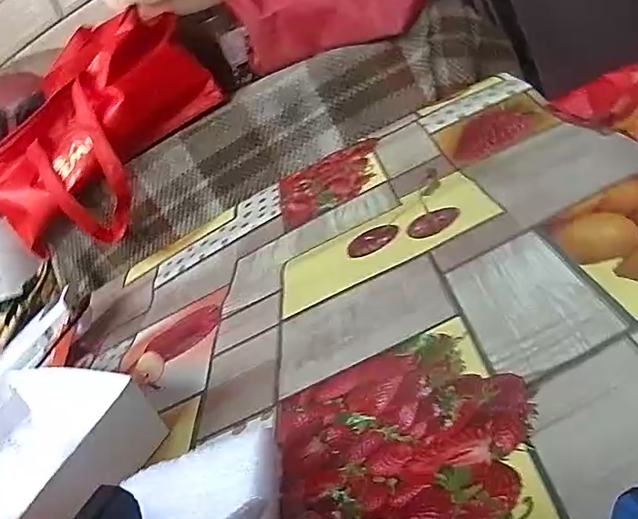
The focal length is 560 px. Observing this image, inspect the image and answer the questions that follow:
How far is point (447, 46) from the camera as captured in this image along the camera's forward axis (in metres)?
0.653

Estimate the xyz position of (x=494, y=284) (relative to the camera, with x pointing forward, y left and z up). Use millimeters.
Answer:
(272, -87, -11)

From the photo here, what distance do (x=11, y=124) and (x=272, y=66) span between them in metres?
0.464

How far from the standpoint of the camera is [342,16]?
654 mm

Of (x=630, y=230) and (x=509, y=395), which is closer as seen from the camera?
(x=509, y=395)

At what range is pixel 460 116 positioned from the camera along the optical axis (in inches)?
20.36

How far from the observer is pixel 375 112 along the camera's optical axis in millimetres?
700

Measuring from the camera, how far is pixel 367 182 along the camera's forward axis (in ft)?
1.679

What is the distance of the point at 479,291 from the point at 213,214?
1.862 feet

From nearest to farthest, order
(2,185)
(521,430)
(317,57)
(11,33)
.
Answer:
(521,430), (317,57), (2,185), (11,33)

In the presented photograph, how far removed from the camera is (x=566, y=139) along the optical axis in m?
0.391

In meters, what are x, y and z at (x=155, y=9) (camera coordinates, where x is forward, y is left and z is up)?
(0.797, 0.261, 0.394)

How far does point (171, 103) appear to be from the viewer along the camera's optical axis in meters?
0.753

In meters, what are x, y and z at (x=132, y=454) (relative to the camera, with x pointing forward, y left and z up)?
(0.288, 0.106, -0.105)

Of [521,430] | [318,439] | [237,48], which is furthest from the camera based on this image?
[237,48]

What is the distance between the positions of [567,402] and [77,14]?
1.129 meters

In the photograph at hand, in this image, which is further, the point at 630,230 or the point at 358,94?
the point at 358,94

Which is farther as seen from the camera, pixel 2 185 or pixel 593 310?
pixel 2 185

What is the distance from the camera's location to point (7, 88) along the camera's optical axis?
85.9 cm

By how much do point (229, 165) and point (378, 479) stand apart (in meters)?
0.616

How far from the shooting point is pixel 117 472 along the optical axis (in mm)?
277

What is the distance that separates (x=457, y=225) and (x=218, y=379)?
0.179m

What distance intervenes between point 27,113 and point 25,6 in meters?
0.316
